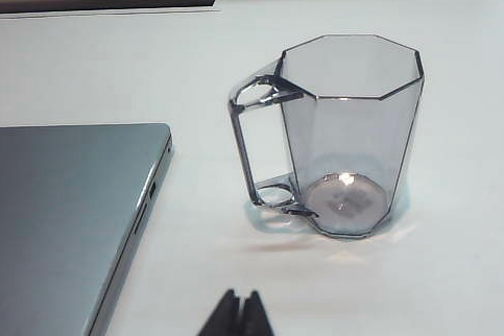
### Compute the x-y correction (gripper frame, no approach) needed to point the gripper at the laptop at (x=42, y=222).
Go 14.3 centimeters left and 11.9 centimeters down.

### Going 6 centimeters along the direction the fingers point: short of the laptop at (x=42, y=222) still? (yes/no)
yes

